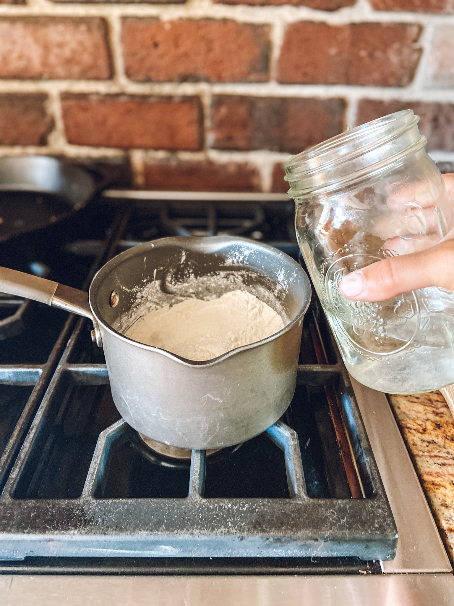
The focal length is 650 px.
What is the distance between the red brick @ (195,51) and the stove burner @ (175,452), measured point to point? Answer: 52.5 cm
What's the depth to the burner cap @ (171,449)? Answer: 56.4 cm or so.
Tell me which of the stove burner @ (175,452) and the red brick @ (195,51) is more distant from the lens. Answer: The red brick is further.
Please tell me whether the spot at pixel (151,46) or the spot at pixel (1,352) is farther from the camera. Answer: The spot at pixel (151,46) is more distant.
